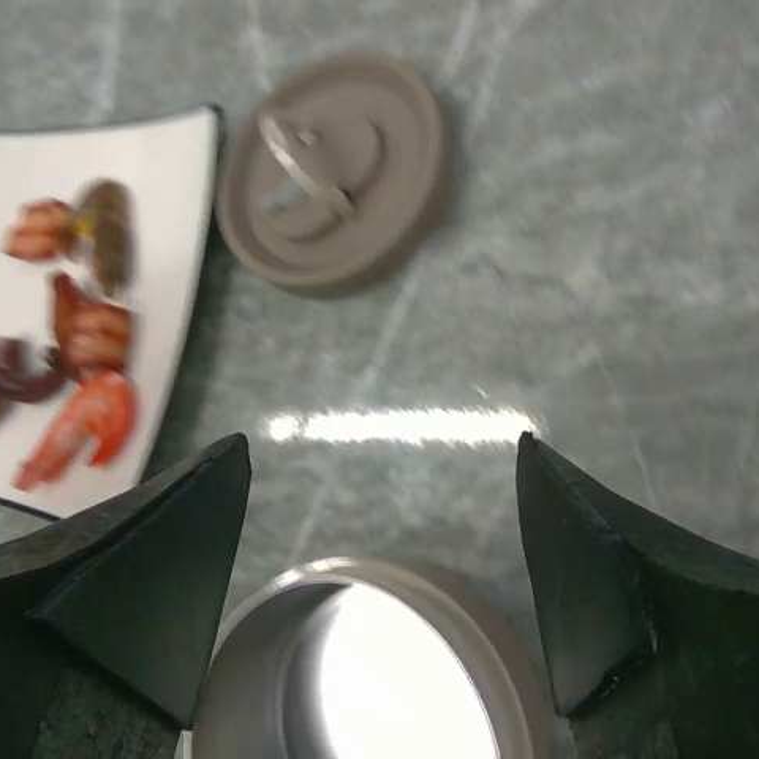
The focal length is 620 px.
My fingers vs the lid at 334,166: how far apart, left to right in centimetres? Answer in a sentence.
Measured sideways from the fingers, the position of the lid at 334,166 is 2.6 centimetres left.

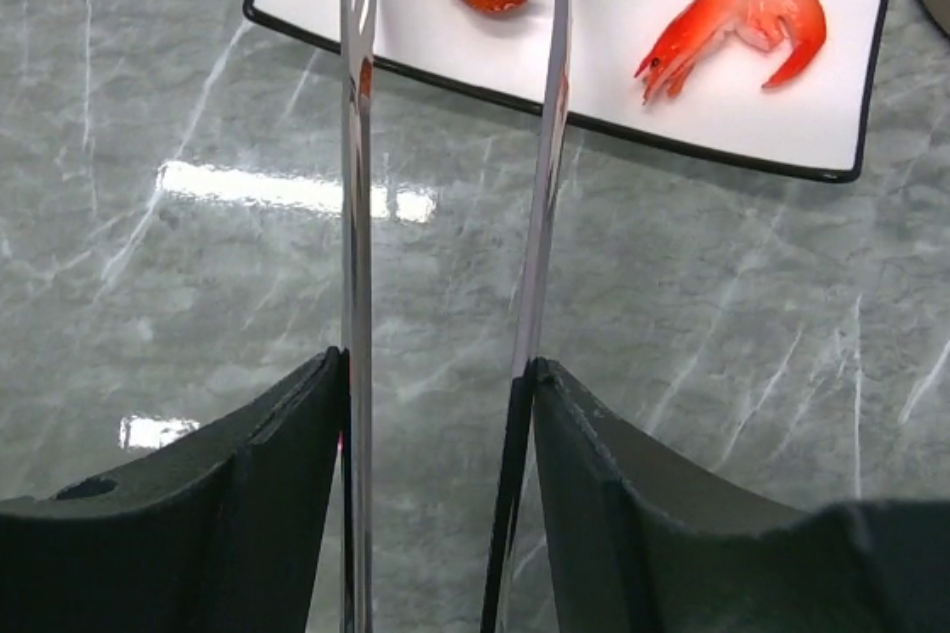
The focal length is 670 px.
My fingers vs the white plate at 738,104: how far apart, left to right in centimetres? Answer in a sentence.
Measured sideways from the fingers, the position of the white plate is 9.9 centimetres right.

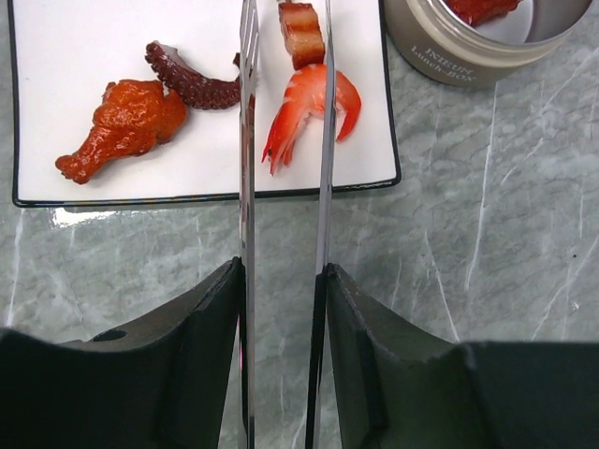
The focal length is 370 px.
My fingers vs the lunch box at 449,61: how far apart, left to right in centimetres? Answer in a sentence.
Measured sideways from the fingers, the position of the lunch box at 449,61 is 9.3 centimetres right.

